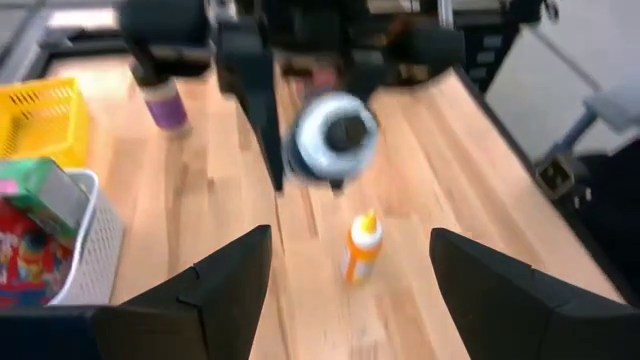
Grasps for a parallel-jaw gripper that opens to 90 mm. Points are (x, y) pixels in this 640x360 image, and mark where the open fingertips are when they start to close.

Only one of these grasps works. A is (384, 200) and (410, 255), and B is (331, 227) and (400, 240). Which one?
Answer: B

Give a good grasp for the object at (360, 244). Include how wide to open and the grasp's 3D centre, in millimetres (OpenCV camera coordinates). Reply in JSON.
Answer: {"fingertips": [[324, 228], [406, 246]], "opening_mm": 77, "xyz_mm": [39, 50, 299]}

